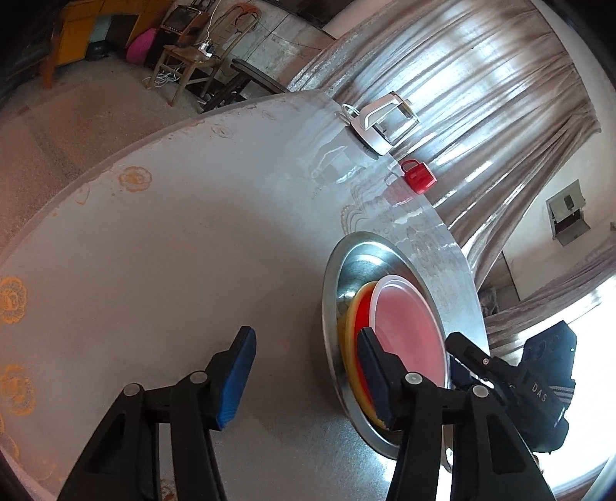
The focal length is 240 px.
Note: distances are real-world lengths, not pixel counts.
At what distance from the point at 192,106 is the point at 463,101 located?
2.078 metres

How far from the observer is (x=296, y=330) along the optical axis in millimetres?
165

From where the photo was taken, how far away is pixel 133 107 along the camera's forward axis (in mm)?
1002

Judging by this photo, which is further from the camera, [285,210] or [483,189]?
[483,189]

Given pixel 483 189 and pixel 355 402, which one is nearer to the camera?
pixel 355 402

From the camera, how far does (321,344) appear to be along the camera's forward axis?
174 mm

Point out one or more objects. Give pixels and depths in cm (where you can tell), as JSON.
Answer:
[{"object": "steel bowl", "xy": [333, 316], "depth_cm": 11.4}, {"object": "curtain", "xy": [481, 96]}]

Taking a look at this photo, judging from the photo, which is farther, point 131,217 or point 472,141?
point 472,141

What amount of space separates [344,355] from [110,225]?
6.07 inches

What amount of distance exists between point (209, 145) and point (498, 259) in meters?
2.953

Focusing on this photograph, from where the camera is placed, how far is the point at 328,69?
1.277 m

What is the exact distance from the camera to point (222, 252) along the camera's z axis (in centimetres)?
15.3

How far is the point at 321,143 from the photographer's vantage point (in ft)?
1.166

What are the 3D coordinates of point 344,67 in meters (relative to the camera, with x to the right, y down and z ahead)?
(0.281, -1.478, 1.247)

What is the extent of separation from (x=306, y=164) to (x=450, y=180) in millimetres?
1796

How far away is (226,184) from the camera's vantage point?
182 millimetres

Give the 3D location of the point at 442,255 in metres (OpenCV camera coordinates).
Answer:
(0.369, -0.037, 0.567)

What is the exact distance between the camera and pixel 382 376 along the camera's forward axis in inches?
3.09
